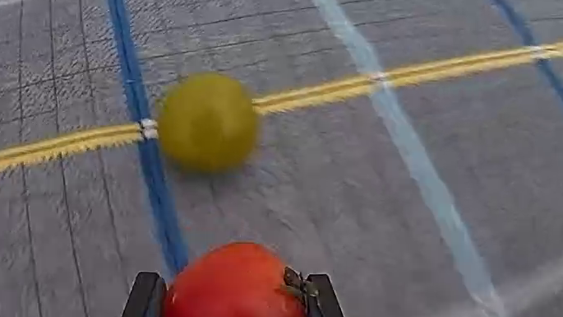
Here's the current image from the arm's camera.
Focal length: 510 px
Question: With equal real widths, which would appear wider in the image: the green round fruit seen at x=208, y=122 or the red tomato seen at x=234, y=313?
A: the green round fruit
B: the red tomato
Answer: B

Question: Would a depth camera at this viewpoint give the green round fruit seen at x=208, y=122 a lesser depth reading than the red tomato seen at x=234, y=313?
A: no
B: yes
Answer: A

